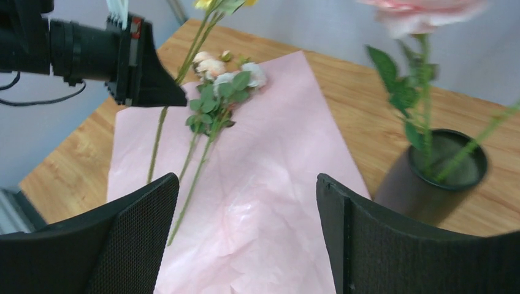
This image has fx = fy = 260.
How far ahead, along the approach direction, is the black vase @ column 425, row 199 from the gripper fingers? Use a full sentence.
Projected onto the approach axis, the distance from the fingertips to the black vase @ column 425, row 199 comes to 5.3cm.
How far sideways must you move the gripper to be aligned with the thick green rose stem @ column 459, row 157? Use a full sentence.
The horizontal offset in the image from the tool tip to the thick green rose stem @ column 459, row 157 is 21.5cm right.
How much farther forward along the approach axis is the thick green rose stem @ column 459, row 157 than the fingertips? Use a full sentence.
In the pointing direction, the distance still to close between the jaws and the thick green rose stem @ column 459, row 157 is 8.5cm.
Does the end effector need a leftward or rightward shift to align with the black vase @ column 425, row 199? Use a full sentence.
To line up with the black vase @ column 425, row 199, the gripper must shift right.
